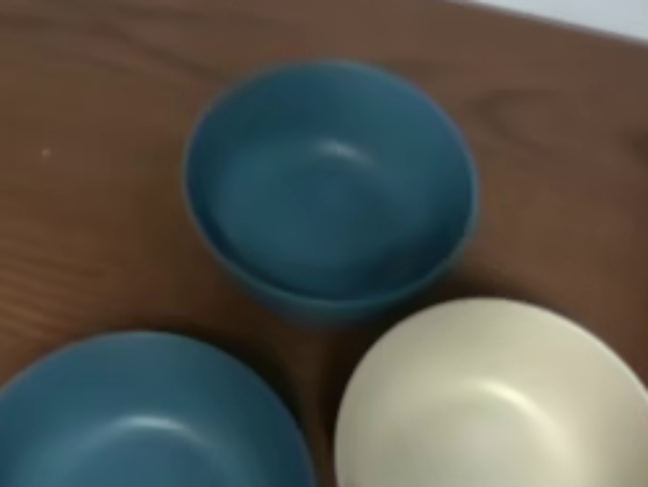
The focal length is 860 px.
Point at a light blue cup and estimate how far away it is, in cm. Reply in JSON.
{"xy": [327, 156], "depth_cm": 56.5}
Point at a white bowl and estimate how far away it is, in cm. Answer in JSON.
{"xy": [509, 480], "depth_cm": 46.9}
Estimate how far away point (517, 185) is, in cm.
57.1
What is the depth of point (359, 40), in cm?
62.6
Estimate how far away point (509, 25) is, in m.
0.65
